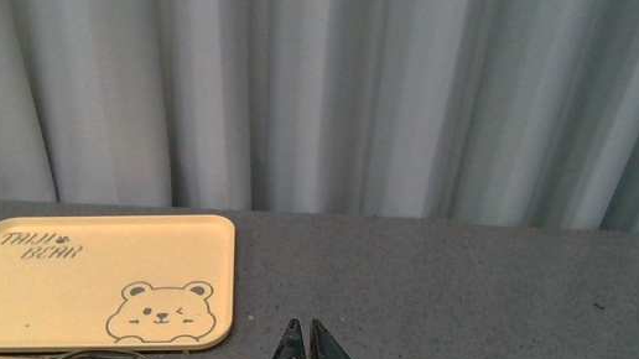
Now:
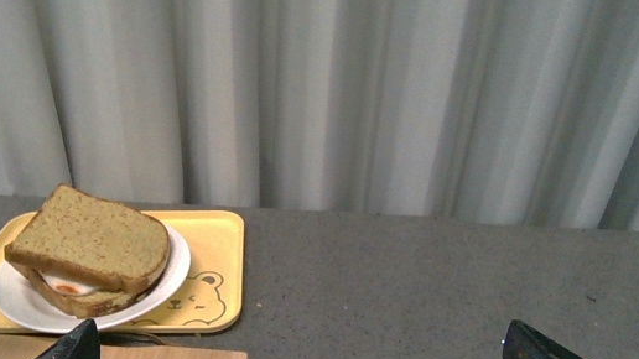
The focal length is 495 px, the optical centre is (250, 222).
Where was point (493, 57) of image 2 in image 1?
[494, 52]
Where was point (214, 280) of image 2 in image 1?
[204, 290]
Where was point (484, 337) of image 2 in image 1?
[489, 350]
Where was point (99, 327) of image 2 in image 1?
[80, 345]
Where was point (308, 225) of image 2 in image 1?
[302, 230]
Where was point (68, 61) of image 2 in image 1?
[47, 59]
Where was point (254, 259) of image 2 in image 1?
[246, 267]
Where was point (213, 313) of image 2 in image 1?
[202, 328]
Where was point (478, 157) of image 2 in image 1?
[478, 157]
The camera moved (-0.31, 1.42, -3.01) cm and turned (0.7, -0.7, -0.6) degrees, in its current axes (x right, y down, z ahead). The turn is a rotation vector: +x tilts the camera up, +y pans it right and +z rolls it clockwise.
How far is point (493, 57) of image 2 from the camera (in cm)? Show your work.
In image 1: (494, 52)
Lens distortion: small
Corrected for the turn = (494, 52) rotated by (-0.7, 0.7, 0.6) degrees = (502, 60)
Disparity in x = 502 - 493 = 9 px, too small to triangulate
Estimated depth ≈ 61.9 cm
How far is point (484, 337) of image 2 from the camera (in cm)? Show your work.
In image 1: (489, 350)
Lens distortion: small
Corrected for the turn = (489, 350) rotated by (-0.7, 0.7, 0.6) degrees = (496, 360)
Disparity in y = 360 - 337 = 23 px
Pixels from centre = 360 - 222 = 138 px
Depth = (focal length × move down - pixels from centre × move ahead) / disparity = (495 × 1.42 - 138 × (-3.01)) / 23 = (702.9 - (-415.38)) / 23 = 1118.28 / 23 = 48.6 cm
